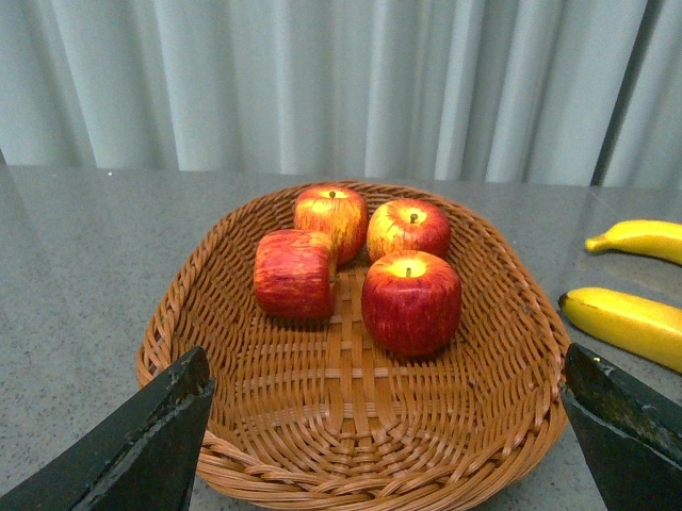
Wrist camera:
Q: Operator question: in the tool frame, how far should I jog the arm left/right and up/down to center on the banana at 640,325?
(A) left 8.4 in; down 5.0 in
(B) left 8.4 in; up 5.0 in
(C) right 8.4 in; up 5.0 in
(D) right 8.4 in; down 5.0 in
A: D
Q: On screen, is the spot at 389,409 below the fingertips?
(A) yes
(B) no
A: A
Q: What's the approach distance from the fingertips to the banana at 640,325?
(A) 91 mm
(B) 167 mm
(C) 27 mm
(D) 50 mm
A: B
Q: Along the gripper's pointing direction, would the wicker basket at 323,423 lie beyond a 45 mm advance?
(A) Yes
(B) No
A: A
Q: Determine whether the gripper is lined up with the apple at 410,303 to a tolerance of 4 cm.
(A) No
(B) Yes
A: A
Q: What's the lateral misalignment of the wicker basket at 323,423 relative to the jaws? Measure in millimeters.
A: left 19 mm
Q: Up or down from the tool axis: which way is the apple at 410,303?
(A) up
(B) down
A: B
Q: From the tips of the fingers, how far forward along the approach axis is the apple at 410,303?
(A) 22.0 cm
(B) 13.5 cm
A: B
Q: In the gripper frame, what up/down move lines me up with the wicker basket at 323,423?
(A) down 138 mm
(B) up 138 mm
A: A
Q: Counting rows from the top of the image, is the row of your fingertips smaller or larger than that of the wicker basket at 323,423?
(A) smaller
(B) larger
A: A
